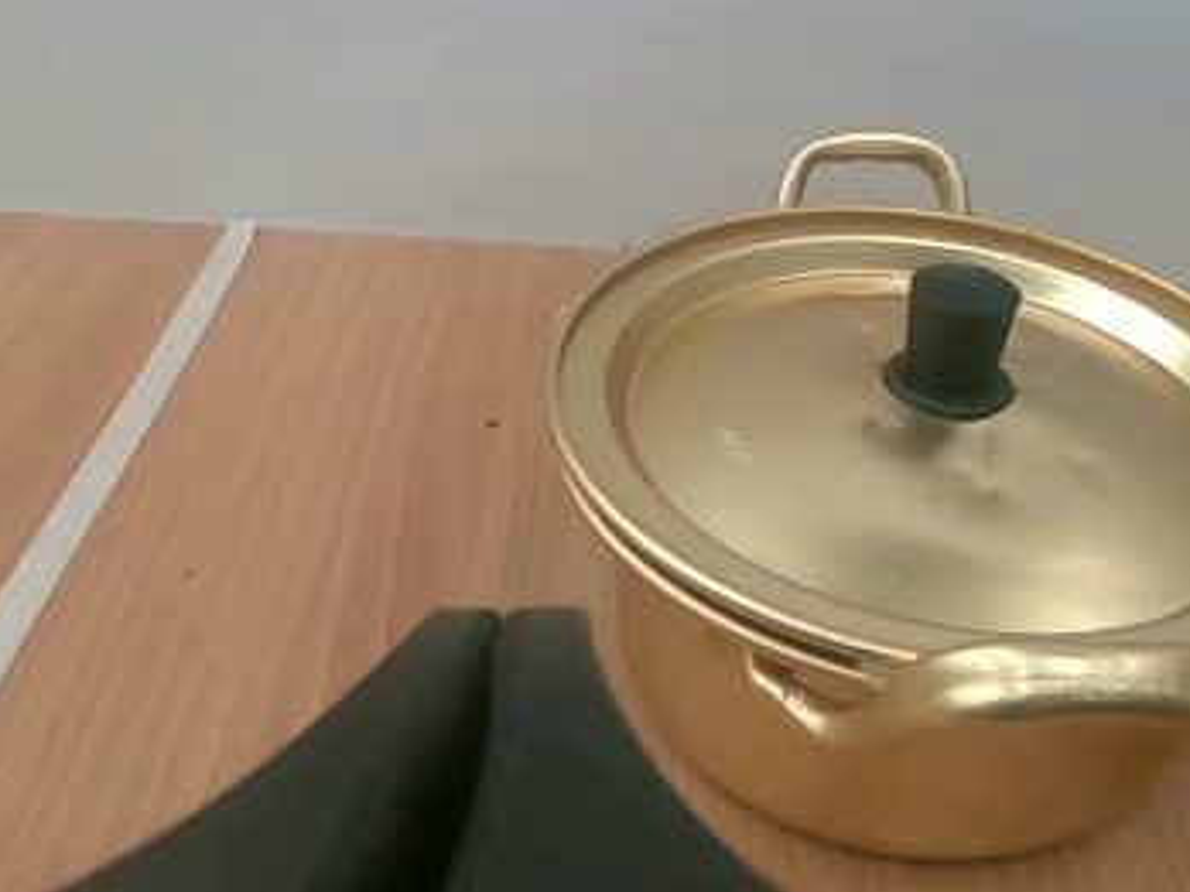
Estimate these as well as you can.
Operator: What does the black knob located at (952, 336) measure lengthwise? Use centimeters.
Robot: Looks like 3.3 cm.
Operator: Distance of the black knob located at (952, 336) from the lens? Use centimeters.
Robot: Depth: 27.1 cm.
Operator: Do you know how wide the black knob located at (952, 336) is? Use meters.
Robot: Approximately 0.021 m.
